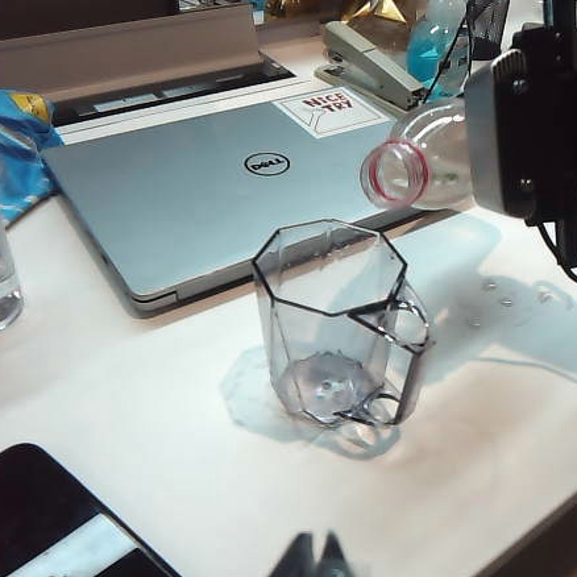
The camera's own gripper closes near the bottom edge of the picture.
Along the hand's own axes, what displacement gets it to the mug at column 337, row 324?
0.011 metres left, then 0.065 metres down, then 0.190 metres forward
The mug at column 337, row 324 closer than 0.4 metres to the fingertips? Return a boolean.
True
